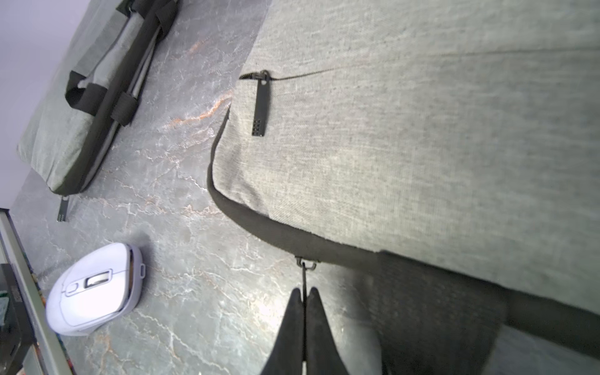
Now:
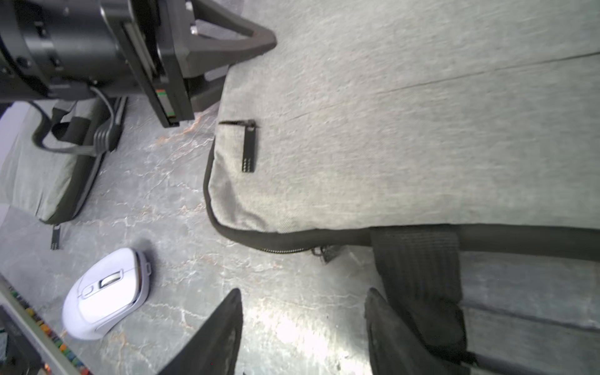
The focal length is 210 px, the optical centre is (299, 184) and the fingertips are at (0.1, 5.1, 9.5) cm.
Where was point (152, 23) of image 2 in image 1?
out of view
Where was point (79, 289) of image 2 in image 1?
[64, 283]
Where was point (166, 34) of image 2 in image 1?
out of view
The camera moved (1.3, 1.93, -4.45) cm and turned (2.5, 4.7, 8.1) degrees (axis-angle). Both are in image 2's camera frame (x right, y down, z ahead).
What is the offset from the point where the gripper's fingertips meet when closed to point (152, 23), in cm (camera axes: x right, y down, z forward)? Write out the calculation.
Same point in image 1: out of view, so can't triangulate
Estimated depth ≈ 12.9 cm
Right of the camera ≈ -9.1 cm
Down from the camera ≈ -9.3 cm
Offset = (right, down, depth) - fingertips = (-9.1, -9.3, 12.9) - (0.1, 5.1, 9.5) = (-9.2, -14.4, 3.4) cm
Between the fingers? no
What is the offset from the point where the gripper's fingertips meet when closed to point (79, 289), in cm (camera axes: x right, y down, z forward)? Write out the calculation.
Same point in image 1: (64, 283)
Lens distortion: small
Corrected for the turn = (64, 283) rotated by (-2.5, -4.7, -8.1) degrees = (34, 344)
Parallax in y = 344 - 289 = 55 px
Pixels from centre = 344 - 184 = 160 px
Depth = (focal length * move down - pixels from centre * move ahead) / parallax = (210 * 1.93 - 160 * (-4.45)) / 55 = (405.3 - (-712)) / 55 = 1117.3 / 55 = 20.3 cm
Right of the camera ≈ -21.3 cm
Down from the camera ≈ 9.5 cm
Offset = (right, down, depth) - fingertips = (-21.3, 9.5, 20.3) - (0.1, 5.1, 9.5) = (-21.4, 4.4, 10.8) cm
Between the fingers? no
